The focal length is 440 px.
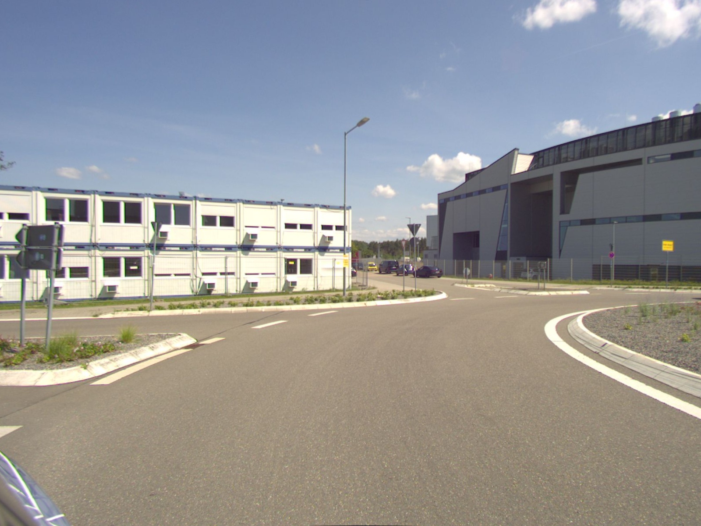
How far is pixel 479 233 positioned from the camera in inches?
2727

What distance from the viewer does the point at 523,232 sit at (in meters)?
63.7

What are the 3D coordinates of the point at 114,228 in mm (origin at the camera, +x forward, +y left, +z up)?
(23587, 12462, 1782)

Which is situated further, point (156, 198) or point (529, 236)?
point (529, 236)

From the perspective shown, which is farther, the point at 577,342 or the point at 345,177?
the point at 345,177

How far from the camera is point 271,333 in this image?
977 cm

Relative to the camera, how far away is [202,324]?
11550 mm

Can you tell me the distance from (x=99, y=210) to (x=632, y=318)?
2405cm

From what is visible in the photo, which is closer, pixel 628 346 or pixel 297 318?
pixel 628 346

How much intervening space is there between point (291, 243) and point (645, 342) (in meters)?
22.7

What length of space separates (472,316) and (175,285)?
18141 millimetres

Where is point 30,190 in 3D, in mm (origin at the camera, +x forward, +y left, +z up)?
(22036, 15662, 3466)

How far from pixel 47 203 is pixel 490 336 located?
22940 millimetres

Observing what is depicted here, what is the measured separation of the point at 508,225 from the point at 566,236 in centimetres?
1048

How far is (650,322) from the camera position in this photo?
8.79m

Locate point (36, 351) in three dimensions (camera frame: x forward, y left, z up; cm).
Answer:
(705, 492, -135)

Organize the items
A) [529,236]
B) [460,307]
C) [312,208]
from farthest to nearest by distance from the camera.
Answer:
[529,236]
[312,208]
[460,307]

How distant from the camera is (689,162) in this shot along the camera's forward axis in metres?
43.0

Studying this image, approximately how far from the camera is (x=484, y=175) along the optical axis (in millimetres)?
68260

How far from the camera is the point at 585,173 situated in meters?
51.3

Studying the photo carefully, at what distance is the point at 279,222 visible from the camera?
27.3m

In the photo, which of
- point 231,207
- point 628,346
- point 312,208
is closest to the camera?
point 628,346

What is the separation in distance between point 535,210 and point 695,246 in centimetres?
2353
